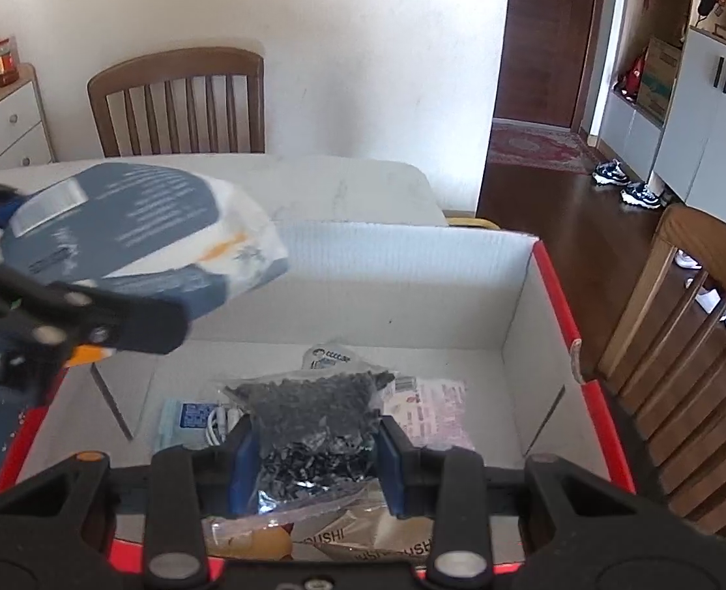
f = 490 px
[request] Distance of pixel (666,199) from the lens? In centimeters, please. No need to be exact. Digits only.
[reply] 213
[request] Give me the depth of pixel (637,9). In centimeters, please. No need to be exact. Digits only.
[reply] 211
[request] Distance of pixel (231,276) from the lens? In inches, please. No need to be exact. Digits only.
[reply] 7
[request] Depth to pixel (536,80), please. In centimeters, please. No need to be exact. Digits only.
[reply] 267
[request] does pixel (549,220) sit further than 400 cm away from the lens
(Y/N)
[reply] N.
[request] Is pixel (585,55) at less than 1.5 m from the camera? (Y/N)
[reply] N.
